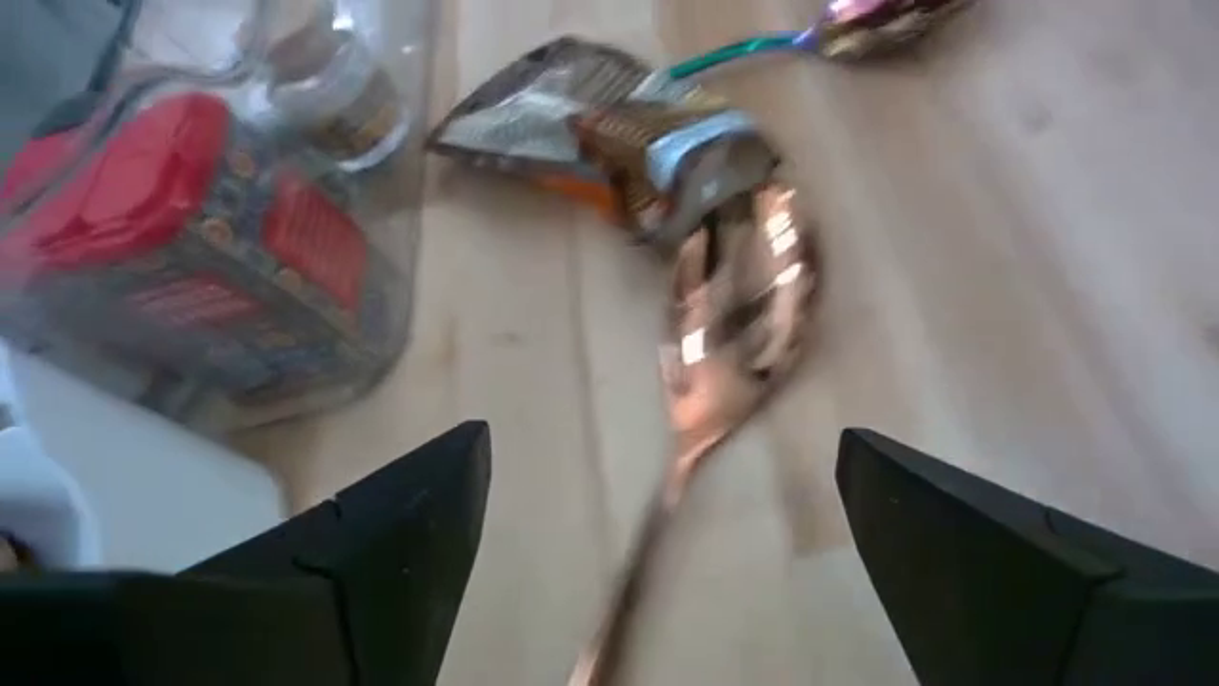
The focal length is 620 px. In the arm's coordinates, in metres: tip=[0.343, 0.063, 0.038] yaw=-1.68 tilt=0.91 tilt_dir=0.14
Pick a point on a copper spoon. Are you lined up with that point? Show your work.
Copper spoon: pixel (734, 332)
Spot straight below the gripper: (717, 520)
Offset right in the image: about 0.011 m
Offset up in the image: about 0.040 m
Image right, in the arm's axes = (cos(yaw), sin(yaw)) = (cos(-1.68), sin(-1.68)) = (-0.109, -0.994)
Image up, in the arm's axes = (-sin(yaw), cos(yaw)) = (0.994, -0.109)
Move = offset right * image right + offset up * image up = 0.011 * (-0.109, -0.994) + 0.040 * (0.994, -0.109) = (0.039, -0.015) m
New position = tip + move = (0.343, 0.063) + (0.039, -0.015) = (0.382, 0.048) m
Distance to move = sqrt(0.039^2 + (-0.015)^2) = 0.042 m
Lined up (within 0.02 m)? 0.042 >= 0.02, so no
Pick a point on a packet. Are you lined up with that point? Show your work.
Packet: pixel (610, 122)
Spot straight below the gripper: (717, 520)
Offset right in the image: about -0.017 m
Offset up in the image: about 0.106 m
Image right, in the arm's axes = (cos(yaw), sin(yaw)) = (cos(-1.68), sin(-1.68)) = (-0.109, -0.994)
Image up, in the arm's axes = (-sin(yaw), cos(yaw)) = (0.994, -0.109)
Move = offset right * image right + offset up * image up = -0.017 * (-0.109, -0.994) + 0.106 * (0.994, -0.109) = (0.107, 0.005) m
New position = tip + move = (0.343, 0.063) + (0.107, 0.005) = (0.450, 0.068) m
Distance to move = sqrt(0.107^2 + 0.005^2) = 0.107 m
Lined up (within 0.02 m)? 0.107 >= 0.02, so no
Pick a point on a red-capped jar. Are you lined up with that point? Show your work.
Red-capped jar: pixel (181, 212)
Spot straight below the gripper: (717, 520)
Offset right in the image: about -0.106 m
Offset up in the image: about 0.058 m
Image right, in the arm's axes = (cos(yaw), sin(yaw)) = (cos(-1.68), sin(-1.68)) = (-0.109, -0.994)
Image up, in the arm's axes = (-sin(yaw), cos(yaw)) = (0.994, -0.109)
Move = offset right * image right + offset up * image up = -0.106 * (-0.109, -0.994) + 0.058 * (0.994, -0.109) = (0.069, 0.099) m
New position = tip + move = (0.343, 0.063) + (0.069, 0.099) = (0.412, 0.162) m
Distance to move = sqrt(0.069^2 + 0.099^2) = 0.121 m
Lined up (within 0.02 m)? 0.121 >= 0.02, so no
